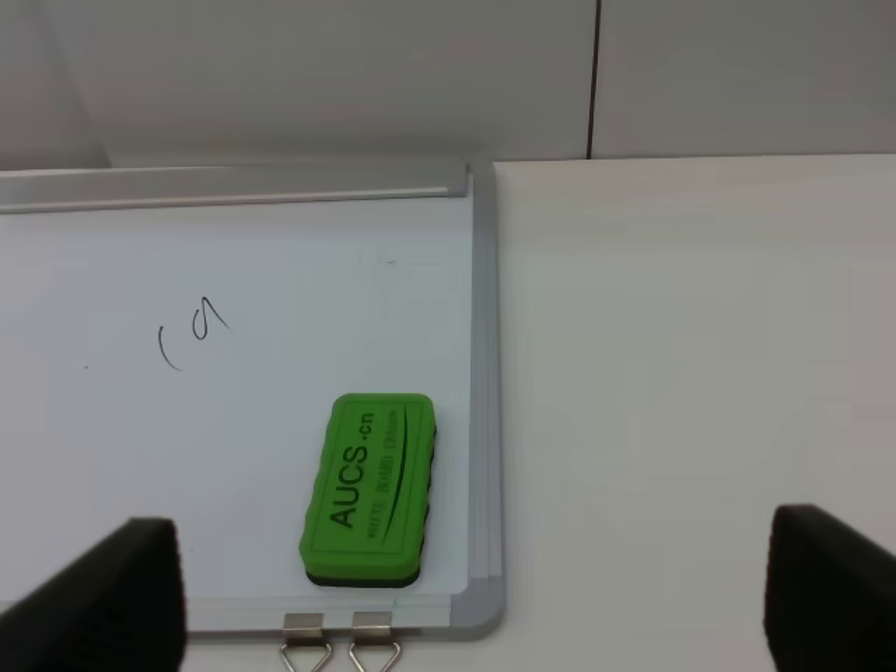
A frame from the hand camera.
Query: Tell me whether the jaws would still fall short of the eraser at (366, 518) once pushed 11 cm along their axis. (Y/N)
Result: Y
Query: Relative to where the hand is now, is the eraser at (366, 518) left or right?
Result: left
